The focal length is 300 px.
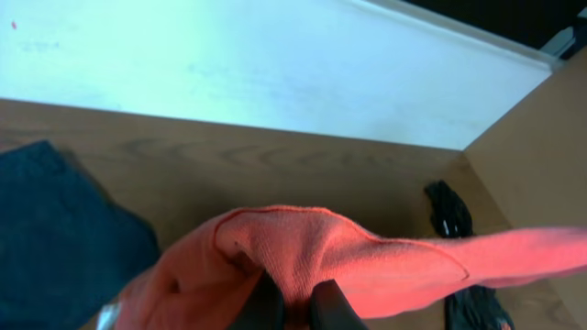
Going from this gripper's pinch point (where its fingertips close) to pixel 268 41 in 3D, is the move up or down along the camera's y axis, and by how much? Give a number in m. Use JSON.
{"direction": "up", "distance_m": 0.282}

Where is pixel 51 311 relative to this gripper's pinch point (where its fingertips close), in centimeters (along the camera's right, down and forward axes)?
(-29.8, 14.5, 26.6)

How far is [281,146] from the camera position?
773 millimetres

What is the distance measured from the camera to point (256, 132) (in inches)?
30.30

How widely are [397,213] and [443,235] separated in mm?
134

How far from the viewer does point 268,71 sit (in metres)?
0.65

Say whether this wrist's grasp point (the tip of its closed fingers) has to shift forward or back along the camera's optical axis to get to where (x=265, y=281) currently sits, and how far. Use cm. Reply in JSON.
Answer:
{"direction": "back", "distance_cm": 2.2}

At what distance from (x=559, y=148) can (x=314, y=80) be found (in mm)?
726

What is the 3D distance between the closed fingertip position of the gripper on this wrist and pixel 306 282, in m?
0.02

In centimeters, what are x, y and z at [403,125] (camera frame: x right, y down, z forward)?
(32.6, -12.3, 90.6)

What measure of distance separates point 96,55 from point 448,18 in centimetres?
77.0

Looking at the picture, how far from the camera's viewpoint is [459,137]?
3.374 feet

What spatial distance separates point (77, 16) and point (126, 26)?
0.232 ft

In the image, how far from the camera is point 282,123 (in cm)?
78.9

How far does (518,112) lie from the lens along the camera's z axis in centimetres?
92.6

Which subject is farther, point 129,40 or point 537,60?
point 537,60

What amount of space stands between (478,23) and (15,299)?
3.390ft

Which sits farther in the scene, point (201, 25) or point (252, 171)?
point (252, 171)

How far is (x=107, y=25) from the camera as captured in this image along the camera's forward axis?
50.9cm

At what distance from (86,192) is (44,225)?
0.07 metres

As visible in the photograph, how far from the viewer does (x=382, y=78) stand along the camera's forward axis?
737 mm

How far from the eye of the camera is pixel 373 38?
0.64m

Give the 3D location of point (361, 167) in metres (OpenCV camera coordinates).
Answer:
(0.185, 0.005, 0.839)

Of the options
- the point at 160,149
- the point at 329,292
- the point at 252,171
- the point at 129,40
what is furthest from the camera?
the point at 252,171

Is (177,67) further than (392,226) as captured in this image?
No

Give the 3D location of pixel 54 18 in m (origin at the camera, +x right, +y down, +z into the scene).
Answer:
(-0.397, -0.241, 0.485)

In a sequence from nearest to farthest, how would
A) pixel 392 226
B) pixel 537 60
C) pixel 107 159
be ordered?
1. pixel 107 159
2. pixel 392 226
3. pixel 537 60
